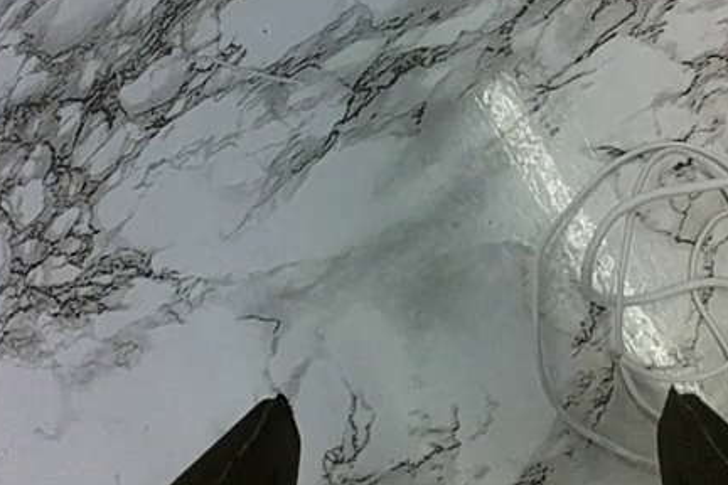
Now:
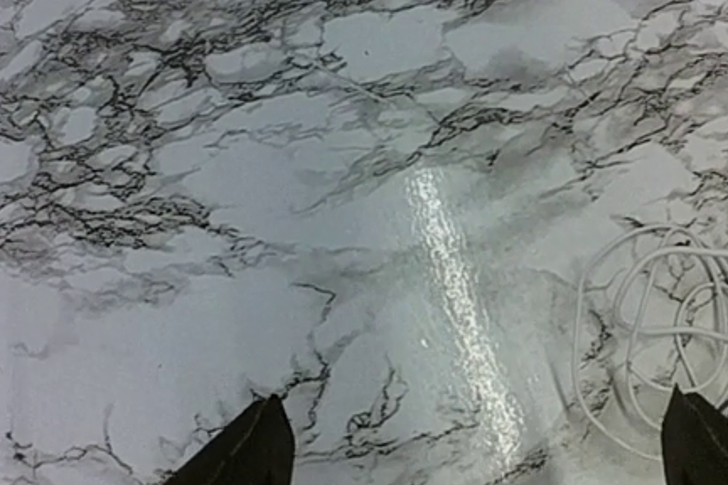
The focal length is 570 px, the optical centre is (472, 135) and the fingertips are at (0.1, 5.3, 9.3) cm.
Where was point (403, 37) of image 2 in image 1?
out of view
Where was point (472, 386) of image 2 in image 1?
[445, 400]
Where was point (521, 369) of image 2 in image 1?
[498, 371]
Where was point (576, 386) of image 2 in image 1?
[570, 380]
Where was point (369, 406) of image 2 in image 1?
[340, 440]
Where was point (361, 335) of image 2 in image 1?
[314, 362]
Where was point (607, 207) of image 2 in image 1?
[573, 139]
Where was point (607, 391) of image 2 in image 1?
[611, 380]
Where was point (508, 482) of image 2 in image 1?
out of view
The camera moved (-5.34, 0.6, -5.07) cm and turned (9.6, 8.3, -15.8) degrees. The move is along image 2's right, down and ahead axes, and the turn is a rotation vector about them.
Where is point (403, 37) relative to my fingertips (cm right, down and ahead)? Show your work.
Match in image 1: out of view, so can't triangulate
Estimated depth ≈ 26.0 cm
Right of the camera = (x − centre x) × depth / focal length = (403 − 472) × 26.0 / 570 = -3.1 cm
Down from the camera = (y − centre y) × depth / focal length = (37 − 135) × 26.0 / 570 = -4.5 cm
From the fingertips = (right, down, depth) − fingertips = (-3.1, -4.5, 26.0) − (0.1, 5.3, 9.3) = (-3.2, -9.8, 16.7) cm
Between the fingers? no
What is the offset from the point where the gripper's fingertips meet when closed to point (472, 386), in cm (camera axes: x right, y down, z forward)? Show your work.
Match in image 1: (445, 400)
Lens distortion: significant, but it mostly cancels in the depth
Without the rotation = (445, 400) rotated by (-9.6, -8.3, 15.8) degrees = (260, 504)
Shift in x = 260 − 472 = -212 px
Pixels from centre = 260 − 472 = -212 px
Depth = (focal length × move right − pixels from centre × move ahead) / shift = (570 × (-5.34) − (-212) × (-5.07)) / (-212) = (-3043.8 − 1074.84) / (-212) = -4118.64 / (-212) = 19.4 cm
Right of the camera ≈ 0.0 cm
Down from the camera ≈ 9.1 cm
From the fingertips = (right, down, depth) − fingertips = (0.0, 9.1, 19.4) − (0.1, 5.3, 9.3) = (-0.1, 3.8, 10.1) cm
Between the fingers? no
